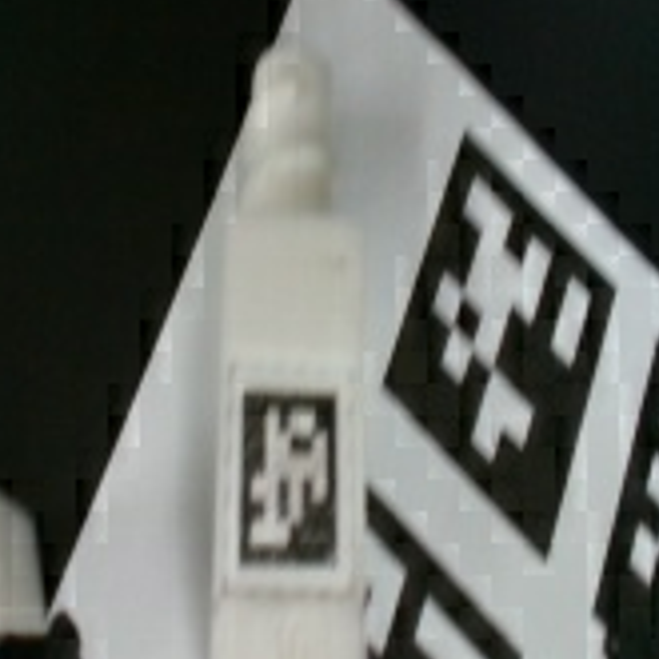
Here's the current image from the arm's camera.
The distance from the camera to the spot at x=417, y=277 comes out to 6.6 inches.
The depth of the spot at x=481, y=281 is 6.7 inches.
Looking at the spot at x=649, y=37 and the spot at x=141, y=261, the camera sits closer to the spot at x=141, y=261.
